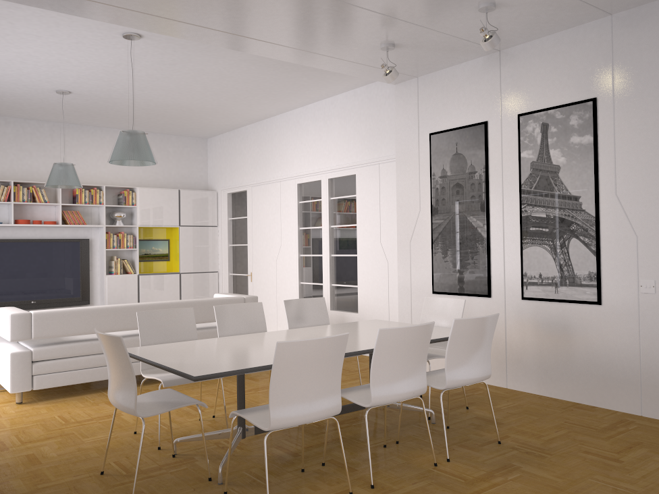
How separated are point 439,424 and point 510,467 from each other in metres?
0.97

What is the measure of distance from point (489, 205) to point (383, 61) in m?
1.84

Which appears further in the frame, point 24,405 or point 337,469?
point 24,405

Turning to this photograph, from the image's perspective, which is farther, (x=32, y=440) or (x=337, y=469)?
(x=32, y=440)

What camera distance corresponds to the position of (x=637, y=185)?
4.84 metres

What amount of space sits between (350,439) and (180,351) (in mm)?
1398

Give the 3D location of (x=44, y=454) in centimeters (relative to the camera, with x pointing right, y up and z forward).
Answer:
(-197, -144, 419)

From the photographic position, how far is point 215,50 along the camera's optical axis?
6294 mm

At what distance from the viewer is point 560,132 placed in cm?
536

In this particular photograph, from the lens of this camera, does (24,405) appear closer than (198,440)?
No

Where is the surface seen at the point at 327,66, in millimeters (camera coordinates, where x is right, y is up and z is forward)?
(-25, 1912, 6307)

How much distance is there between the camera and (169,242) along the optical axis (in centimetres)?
1071

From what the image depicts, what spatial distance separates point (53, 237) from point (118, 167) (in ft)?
5.32

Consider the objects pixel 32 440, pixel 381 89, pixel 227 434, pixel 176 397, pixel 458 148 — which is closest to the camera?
pixel 176 397

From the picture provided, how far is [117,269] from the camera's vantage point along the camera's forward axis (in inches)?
391

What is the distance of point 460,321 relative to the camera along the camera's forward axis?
3909 mm

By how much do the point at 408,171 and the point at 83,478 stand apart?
4604 mm

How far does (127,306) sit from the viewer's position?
613 centimetres

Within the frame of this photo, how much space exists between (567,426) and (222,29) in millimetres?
4326

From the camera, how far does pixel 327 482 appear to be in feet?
11.8

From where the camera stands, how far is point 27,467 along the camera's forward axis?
3.95m

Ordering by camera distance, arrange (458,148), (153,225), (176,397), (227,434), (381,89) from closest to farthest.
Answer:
(176,397)
(227,434)
(458,148)
(381,89)
(153,225)

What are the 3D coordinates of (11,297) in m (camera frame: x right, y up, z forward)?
(-4.80, -0.77, 9.10)
